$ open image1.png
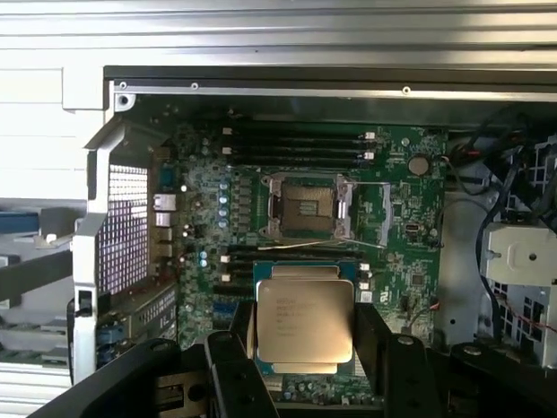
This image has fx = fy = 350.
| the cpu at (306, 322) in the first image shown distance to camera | 13.6 cm. |
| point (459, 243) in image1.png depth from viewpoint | 38.8 cm. |
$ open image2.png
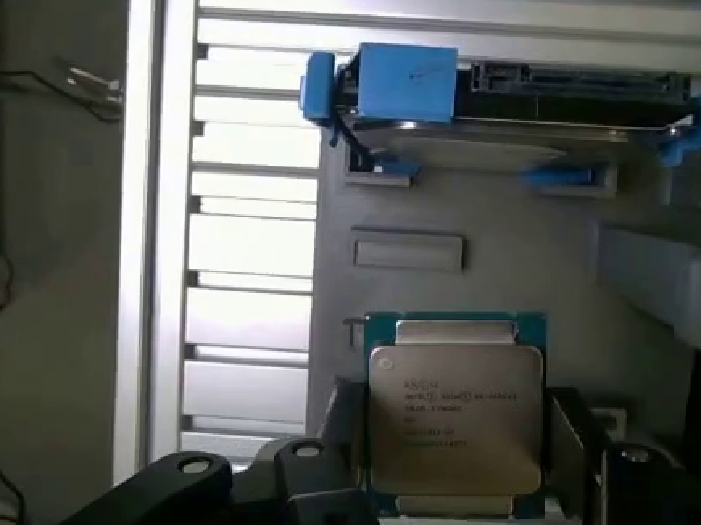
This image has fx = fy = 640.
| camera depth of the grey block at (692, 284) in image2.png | 18.4 cm. |
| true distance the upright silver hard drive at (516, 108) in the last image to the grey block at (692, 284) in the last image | 7.7 cm. |
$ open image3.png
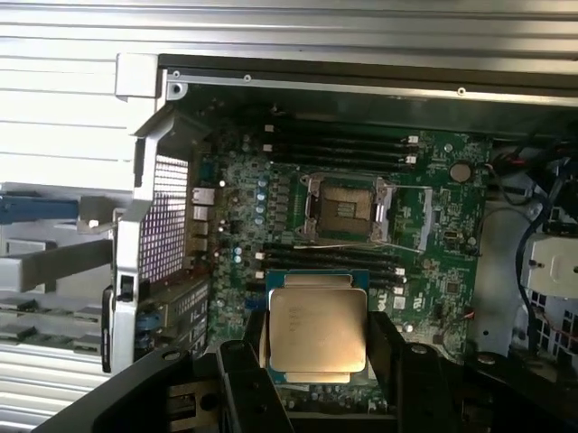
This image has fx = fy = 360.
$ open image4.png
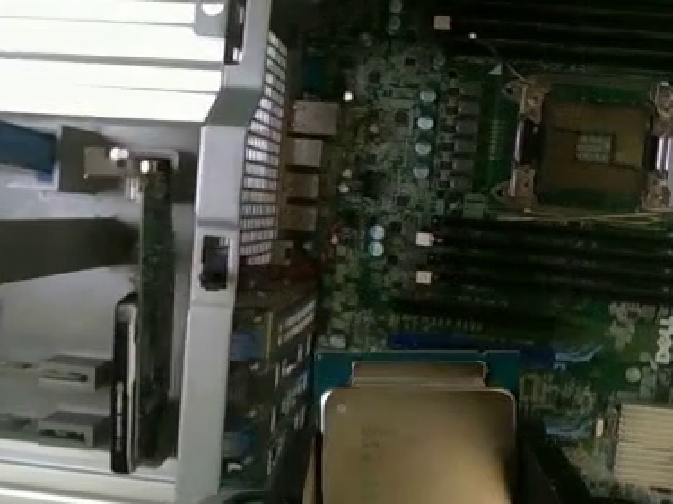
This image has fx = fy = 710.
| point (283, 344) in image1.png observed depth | 13.5 cm. |
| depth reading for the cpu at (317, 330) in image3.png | 13.6 cm. |
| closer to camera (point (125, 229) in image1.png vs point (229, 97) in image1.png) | Point (229, 97) in image1.png. |
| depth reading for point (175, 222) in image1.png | 38.4 cm. |
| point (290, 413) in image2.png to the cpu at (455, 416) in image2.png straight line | 22.5 cm. |
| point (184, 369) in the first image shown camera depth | 9.5 cm. |
